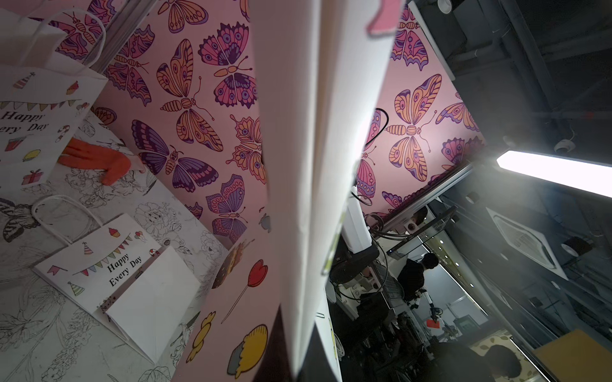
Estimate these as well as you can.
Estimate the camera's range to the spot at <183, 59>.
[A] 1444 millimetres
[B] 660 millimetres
[B]
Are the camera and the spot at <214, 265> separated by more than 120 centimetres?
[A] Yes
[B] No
[B]
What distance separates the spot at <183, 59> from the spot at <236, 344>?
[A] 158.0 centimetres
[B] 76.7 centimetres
[B]
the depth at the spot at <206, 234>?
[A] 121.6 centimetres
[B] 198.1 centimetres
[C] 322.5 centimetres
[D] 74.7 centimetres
[D]
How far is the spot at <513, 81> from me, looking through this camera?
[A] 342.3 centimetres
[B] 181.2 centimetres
[B]
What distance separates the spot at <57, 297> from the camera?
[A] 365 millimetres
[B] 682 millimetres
[A]
